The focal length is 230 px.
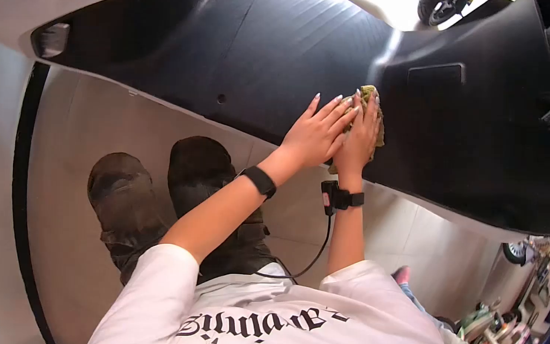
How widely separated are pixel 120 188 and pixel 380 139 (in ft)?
1.60

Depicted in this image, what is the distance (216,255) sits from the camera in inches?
16.91

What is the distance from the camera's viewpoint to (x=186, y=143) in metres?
0.49

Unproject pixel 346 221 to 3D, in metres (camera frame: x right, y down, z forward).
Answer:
(0.132, 0.093, 0.401)

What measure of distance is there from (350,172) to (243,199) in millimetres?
197

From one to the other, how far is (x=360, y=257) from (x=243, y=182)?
0.901 feet

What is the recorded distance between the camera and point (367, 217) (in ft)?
2.77

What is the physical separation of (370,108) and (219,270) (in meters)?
0.43

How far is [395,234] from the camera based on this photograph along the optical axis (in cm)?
90.2

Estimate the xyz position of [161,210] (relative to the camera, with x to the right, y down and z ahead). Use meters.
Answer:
(-0.222, 0.082, 0.410)

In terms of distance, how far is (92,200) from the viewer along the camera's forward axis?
0.32m

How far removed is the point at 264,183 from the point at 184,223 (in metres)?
0.14

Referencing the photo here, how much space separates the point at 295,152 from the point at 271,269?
0.28m

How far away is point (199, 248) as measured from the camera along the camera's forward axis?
0.31 metres

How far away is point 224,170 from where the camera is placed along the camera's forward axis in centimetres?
49.5

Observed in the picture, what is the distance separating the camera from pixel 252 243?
0.49m

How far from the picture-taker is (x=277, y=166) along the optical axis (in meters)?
0.38

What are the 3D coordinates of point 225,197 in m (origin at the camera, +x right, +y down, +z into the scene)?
(-0.075, 0.040, 0.344)
